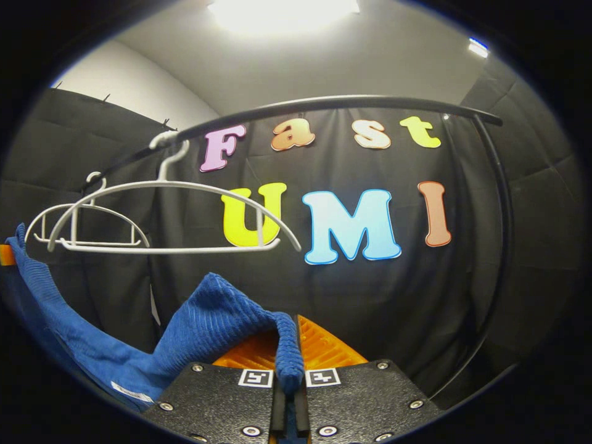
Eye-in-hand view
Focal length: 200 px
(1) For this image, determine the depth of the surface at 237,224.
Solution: 828 mm
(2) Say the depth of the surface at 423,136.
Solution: 780 mm
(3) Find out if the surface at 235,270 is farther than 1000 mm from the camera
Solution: no
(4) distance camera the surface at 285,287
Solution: 706 mm
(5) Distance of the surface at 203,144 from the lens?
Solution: 1003 mm
